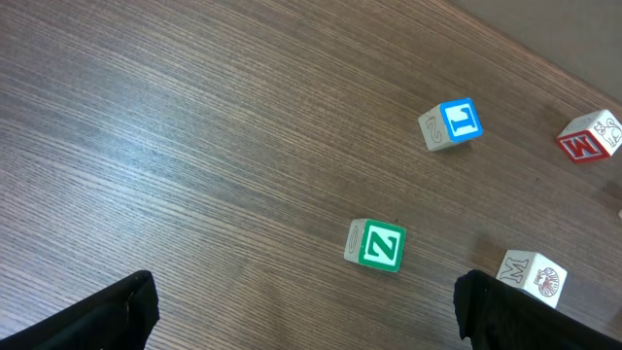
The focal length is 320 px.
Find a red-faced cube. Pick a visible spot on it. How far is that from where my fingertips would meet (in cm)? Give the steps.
Where the fingertips would meet: at (309, 287), depth ≈ 9.5 cm
Red-faced cube: at (590, 137), depth ≈ 26.4 cm
Ahead = object depth - fingertip depth = 26.4 - 9.5 = 16.9 cm
Right of the fingertips ≈ 23.6 cm
Down from the fingertips ≈ -6.6 cm
Distance = √(ahead² + right² + down²) = √(16.9² + 23.6² + (-6.6)²) = 29.8 cm
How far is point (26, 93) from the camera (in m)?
0.21
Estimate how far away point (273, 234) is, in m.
0.23
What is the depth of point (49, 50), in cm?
22.2
